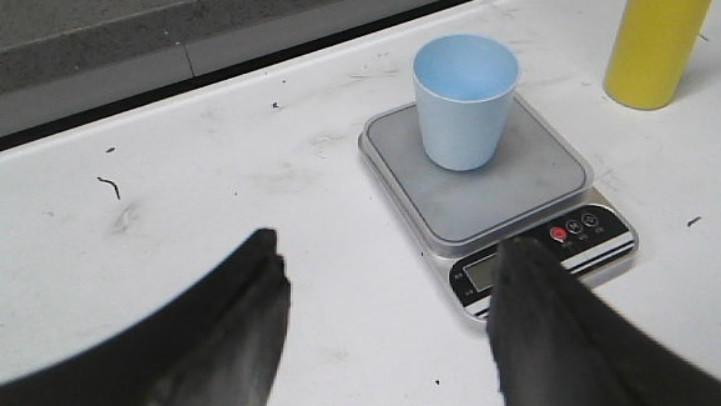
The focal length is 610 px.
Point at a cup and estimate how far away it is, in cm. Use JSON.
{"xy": [464, 73], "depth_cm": 46.1}
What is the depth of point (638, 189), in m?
0.498
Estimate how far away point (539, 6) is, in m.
0.687
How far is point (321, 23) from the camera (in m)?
0.622
